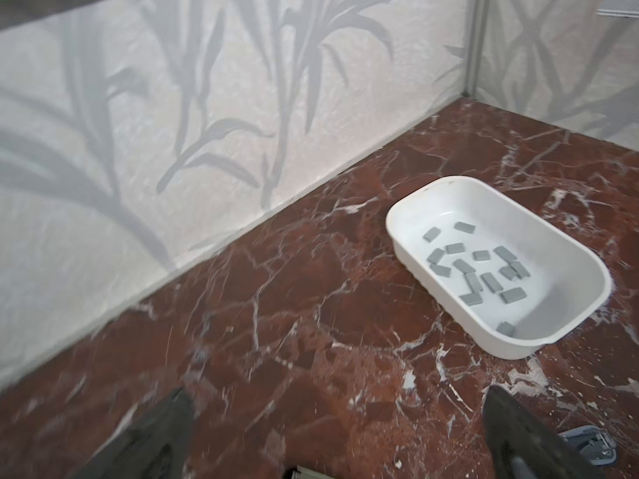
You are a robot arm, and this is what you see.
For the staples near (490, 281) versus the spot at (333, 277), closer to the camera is the staples near (490, 281).
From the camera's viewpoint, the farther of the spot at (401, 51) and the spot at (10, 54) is the spot at (401, 51).
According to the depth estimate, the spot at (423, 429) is 31.2 centimeters from the camera.
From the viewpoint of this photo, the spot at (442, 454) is 29.5 centimeters away.
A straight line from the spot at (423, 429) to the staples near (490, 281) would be 19.8 centimeters long.
